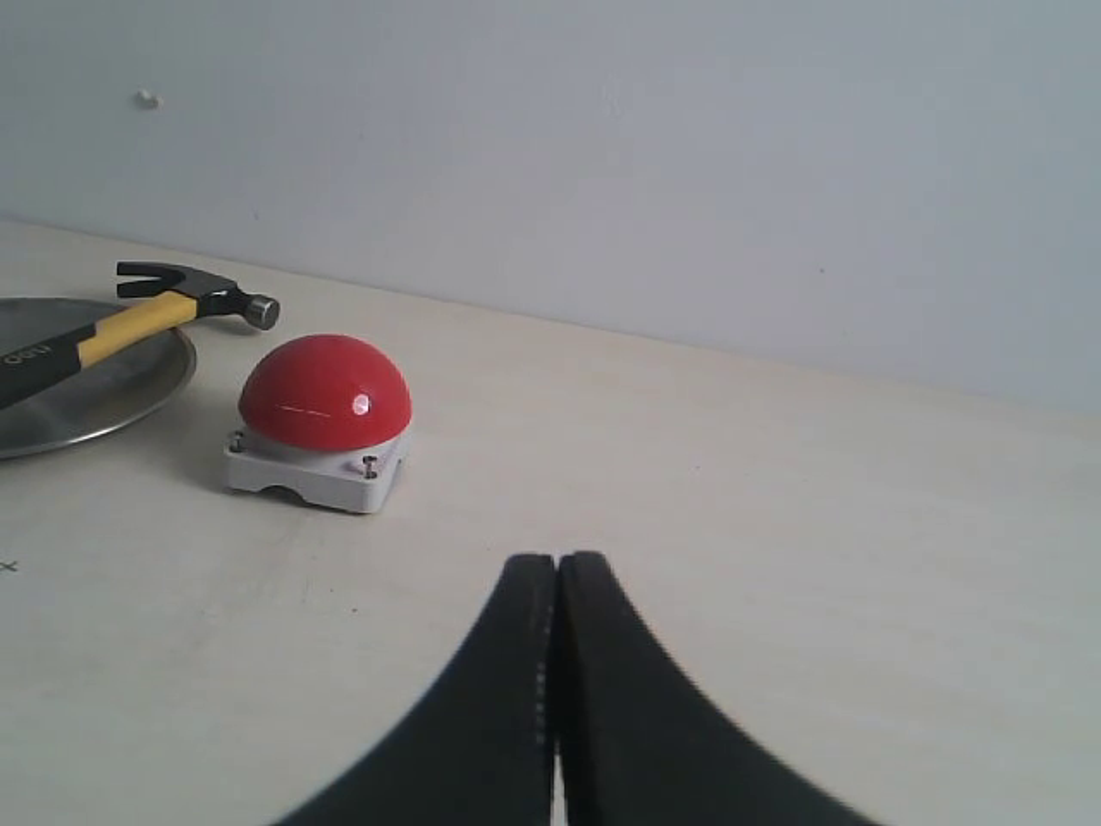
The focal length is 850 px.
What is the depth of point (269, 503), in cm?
44.5
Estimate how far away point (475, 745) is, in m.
0.07
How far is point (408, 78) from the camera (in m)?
0.64
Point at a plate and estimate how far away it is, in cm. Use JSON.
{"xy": [112, 394], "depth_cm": 48.9}
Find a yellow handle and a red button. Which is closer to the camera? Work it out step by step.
Yellow handle: at (166, 310), depth: about 53.2 cm
Red button: at (322, 391), depth: about 42.7 cm
Depths: 42.7 < 53.2
Answer: red button
